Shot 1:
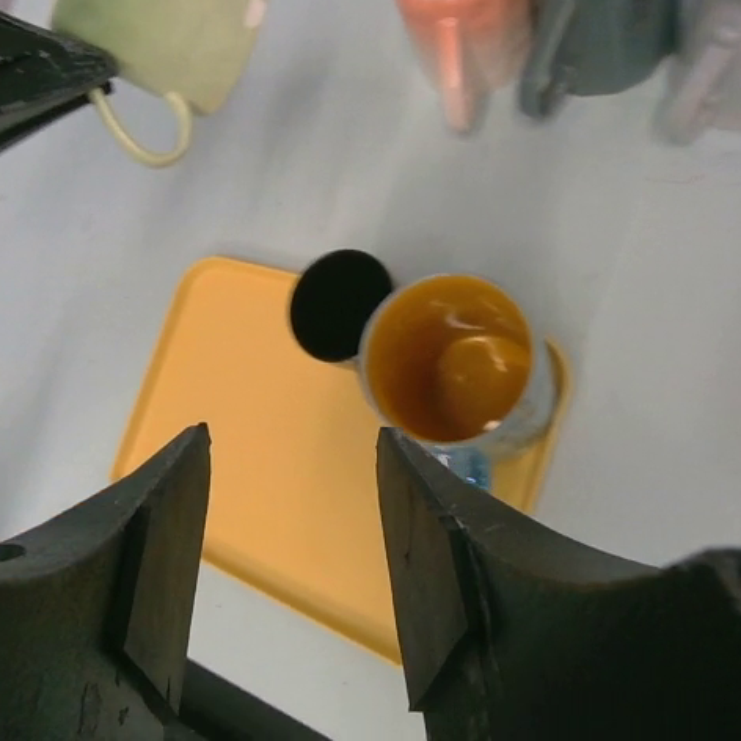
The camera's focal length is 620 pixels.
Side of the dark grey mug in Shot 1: right.
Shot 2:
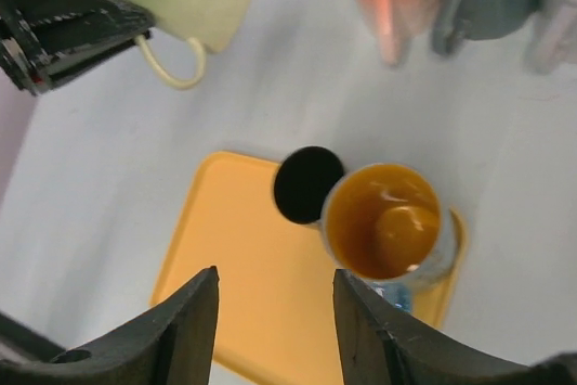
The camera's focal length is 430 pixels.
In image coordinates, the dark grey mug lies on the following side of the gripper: right.
